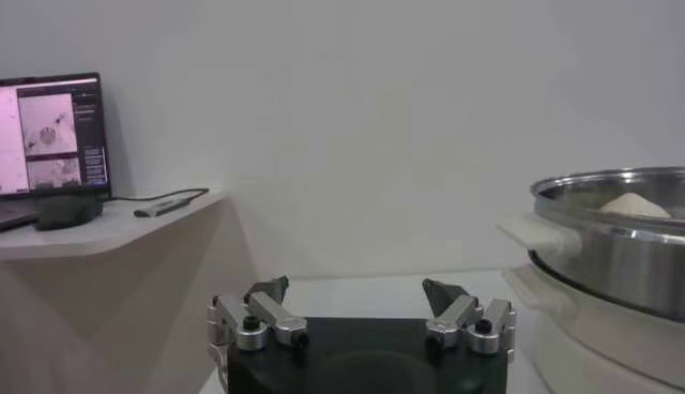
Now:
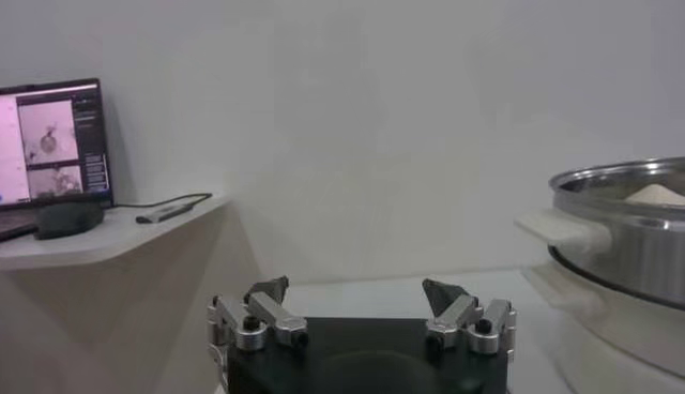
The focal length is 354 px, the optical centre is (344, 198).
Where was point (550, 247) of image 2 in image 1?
[530, 251]
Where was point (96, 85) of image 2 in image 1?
[96, 79]
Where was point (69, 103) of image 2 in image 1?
[68, 96]
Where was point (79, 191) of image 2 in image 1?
[78, 183]
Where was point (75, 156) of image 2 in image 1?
[74, 149]
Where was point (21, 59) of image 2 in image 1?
[22, 51]
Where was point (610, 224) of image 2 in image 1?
[582, 231]
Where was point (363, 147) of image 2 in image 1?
[357, 147]
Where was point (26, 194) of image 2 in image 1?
[25, 185]
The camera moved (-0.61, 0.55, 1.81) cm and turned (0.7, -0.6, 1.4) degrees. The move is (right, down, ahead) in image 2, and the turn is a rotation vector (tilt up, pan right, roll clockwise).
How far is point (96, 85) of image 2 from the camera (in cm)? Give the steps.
Match in image 1: (96, 79)
Lens distortion: small
With the camera's turn undone = (96, 79) rotated by (-0.7, 0.6, -1.4) degrees = (100, 91)
Shift in y = 91 - 85 = 6 px, too small to triangulate
Depth by eye ≈ 69.4 cm
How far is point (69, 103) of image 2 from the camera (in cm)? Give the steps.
Match in image 1: (68, 96)
Lens distortion: small
With the camera's turn undone = (68, 96) rotated by (-0.7, 0.6, -1.4) degrees = (72, 108)
Shift in y = 108 - 103 = 5 px, too small to triangulate
Depth by eye ≈ 69.6 cm
